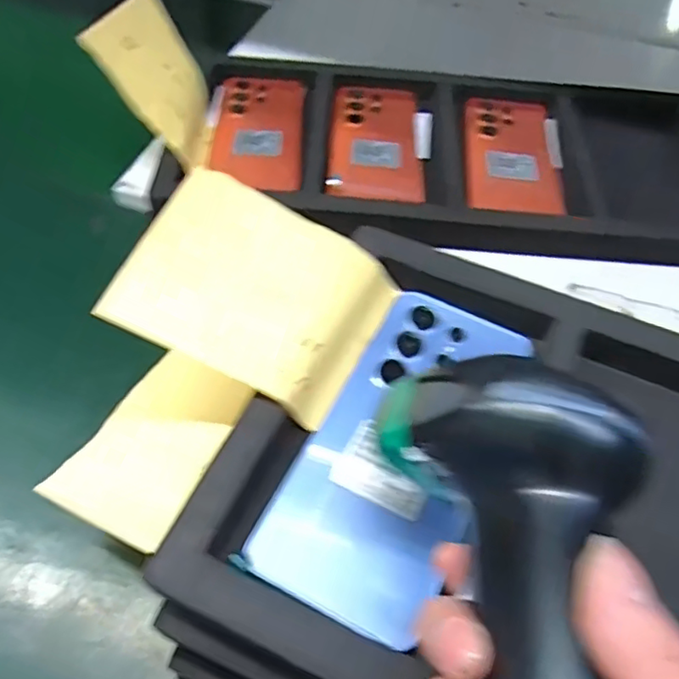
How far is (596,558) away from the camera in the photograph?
0.14 metres

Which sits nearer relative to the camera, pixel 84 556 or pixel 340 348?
pixel 340 348

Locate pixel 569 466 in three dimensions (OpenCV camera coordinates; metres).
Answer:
(0.067, 0.037, 0.177)

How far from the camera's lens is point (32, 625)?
328mm

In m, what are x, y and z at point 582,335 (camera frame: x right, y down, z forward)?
(0.126, -0.002, 0.314)

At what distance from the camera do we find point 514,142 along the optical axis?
22.13 inches

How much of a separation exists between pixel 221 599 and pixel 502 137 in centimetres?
47.8

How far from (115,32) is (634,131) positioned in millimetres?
471

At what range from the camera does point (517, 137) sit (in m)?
0.57

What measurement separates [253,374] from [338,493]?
0.07 meters

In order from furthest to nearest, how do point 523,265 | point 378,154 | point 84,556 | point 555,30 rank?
point 555,30 > point 378,154 > point 523,265 > point 84,556

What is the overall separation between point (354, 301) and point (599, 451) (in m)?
0.16

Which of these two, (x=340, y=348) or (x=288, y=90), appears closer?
(x=340, y=348)

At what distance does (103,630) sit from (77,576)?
35 mm

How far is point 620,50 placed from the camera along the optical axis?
772 mm

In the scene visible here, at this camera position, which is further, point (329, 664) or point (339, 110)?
point (339, 110)

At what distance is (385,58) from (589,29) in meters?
0.29

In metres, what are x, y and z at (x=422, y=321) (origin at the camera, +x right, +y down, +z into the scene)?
(0.044, -0.010, 0.325)

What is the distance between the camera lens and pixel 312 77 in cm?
59.5

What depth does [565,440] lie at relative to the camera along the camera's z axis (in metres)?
0.18

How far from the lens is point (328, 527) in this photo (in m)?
0.26

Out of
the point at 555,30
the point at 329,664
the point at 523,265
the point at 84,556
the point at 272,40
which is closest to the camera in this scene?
the point at 329,664

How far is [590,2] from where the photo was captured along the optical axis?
0.80 meters
